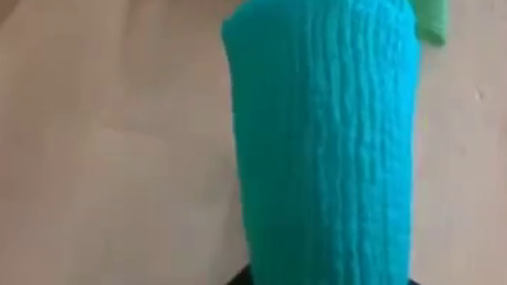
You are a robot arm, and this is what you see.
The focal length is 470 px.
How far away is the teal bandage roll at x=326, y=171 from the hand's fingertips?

I estimate 46 mm.

